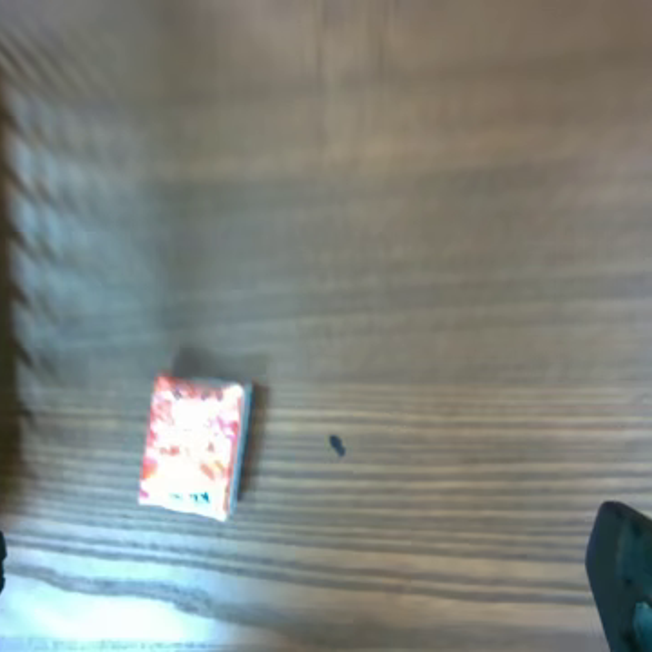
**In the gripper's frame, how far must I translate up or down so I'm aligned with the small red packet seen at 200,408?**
down: 104 millimeters

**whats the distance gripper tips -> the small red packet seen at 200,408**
approx 223 millimeters

